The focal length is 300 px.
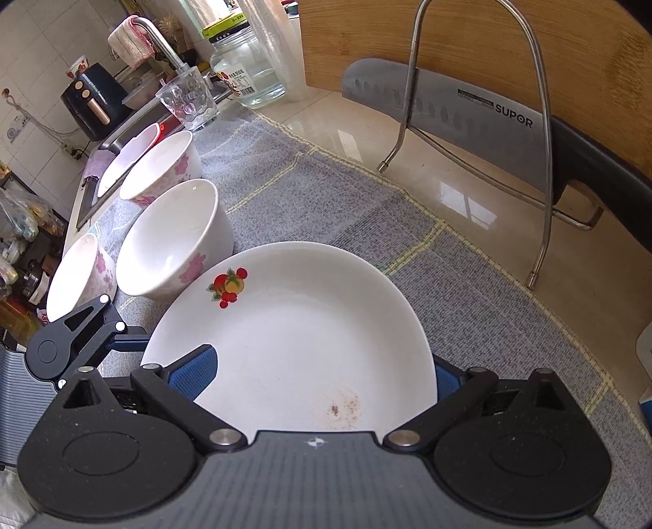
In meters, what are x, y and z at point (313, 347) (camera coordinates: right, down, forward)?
(-0.001, 0.036, 0.157)

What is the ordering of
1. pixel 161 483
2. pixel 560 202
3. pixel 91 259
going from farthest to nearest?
pixel 91 259 → pixel 560 202 → pixel 161 483

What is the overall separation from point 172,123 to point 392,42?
1.939ft

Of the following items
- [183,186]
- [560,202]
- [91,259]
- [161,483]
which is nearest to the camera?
[161,483]

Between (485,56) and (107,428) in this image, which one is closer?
(107,428)

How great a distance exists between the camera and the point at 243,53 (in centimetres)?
32.0

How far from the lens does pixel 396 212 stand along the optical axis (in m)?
0.206

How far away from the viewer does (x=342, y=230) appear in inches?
8.31

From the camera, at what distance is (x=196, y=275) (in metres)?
0.195

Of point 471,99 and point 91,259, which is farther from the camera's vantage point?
point 91,259

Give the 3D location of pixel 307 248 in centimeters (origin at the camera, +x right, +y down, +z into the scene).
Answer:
(-0.4, -1.6, 16.0)

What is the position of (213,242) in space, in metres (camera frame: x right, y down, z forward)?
(-0.070, -0.025, 0.200)

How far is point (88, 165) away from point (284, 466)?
1.081 meters

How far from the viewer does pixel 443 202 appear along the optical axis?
0.645 ft

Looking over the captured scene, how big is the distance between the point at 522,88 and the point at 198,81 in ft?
1.471

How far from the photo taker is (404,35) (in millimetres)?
139

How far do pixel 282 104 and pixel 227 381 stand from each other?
0.369 metres

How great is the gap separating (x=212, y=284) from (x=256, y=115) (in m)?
0.296

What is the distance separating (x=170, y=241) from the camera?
0.259 m

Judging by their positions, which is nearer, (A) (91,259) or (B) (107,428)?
(B) (107,428)

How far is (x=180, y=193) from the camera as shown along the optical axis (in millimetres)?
242

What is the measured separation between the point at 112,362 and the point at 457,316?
296mm

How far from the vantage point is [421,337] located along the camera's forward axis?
0.374 feet
